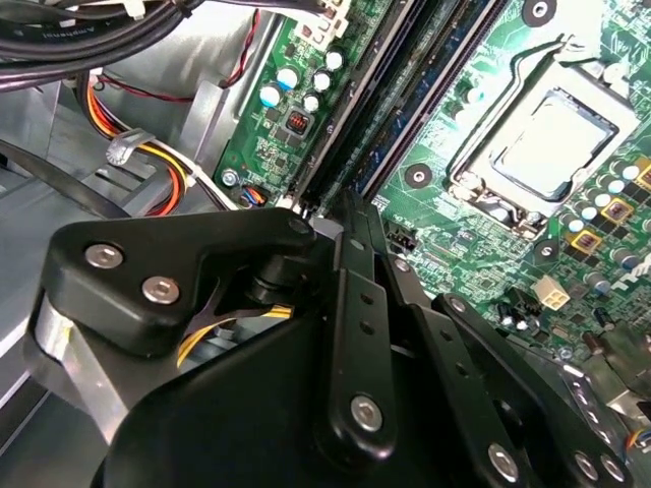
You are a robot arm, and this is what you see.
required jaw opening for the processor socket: 51 mm
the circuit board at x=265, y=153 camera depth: 178 mm
